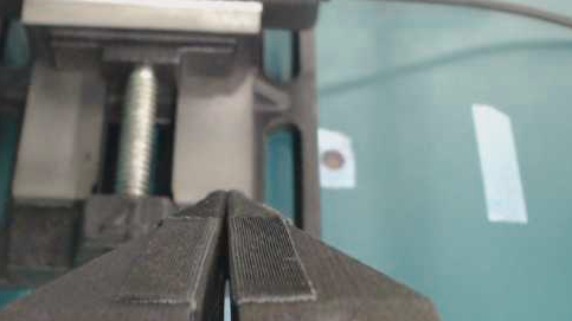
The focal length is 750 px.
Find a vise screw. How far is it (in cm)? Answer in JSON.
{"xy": [139, 133], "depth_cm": 29.3}
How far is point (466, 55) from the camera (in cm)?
37.6
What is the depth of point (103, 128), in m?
0.31
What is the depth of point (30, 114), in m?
0.30
